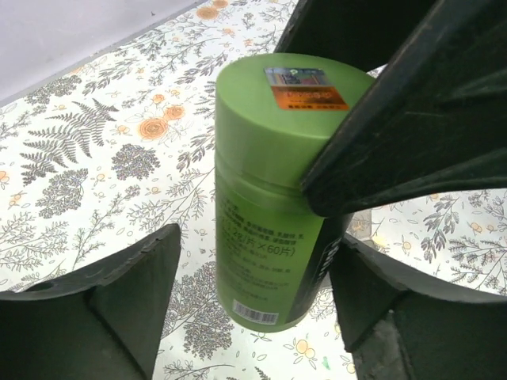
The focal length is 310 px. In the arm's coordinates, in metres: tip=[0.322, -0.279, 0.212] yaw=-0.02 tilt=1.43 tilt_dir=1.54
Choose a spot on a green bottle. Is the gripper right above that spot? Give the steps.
Green bottle: at (282, 103)
Going straight down, the gripper lands at: (250, 232)
Error right in the picture: about 0.004 m
Error up in the picture: about -0.004 m
Picture right, in the arm's axes = (cos(yaw), sin(yaw)) = (cos(-0.02), sin(-0.02)) = (1.000, -0.020)
Picture up, in the arm's axes = (-sin(yaw), cos(yaw)) = (0.020, 1.000)
Move = error right * picture right + error up * picture up = 0.004 * (1.000, -0.020) + (-0.004) * (0.020, 1.000) = (0.004, -0.004) m
Goal = tip + move = (0.322, -0.279) + (0.004, -0.004) = (0.326, -0.283) m
Length of the move = sqrt(0.004^2 + (-0.004)^2) = 0.006 m
Lined up (within 0.02 m)? 0.006 < 0.02, so yes
